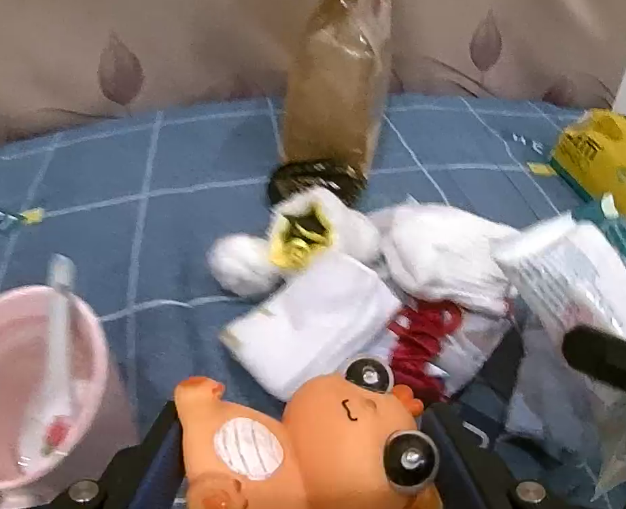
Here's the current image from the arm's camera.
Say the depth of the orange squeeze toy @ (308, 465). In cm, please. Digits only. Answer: 9.5
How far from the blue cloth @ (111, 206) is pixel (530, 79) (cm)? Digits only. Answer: 55.9
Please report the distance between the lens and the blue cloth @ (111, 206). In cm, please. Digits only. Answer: 32.1
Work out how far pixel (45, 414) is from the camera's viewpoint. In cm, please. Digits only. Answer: 17.0
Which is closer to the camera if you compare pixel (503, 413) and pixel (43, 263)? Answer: pixel (503, 413)
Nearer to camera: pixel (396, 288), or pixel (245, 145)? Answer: pixel (396, 288)
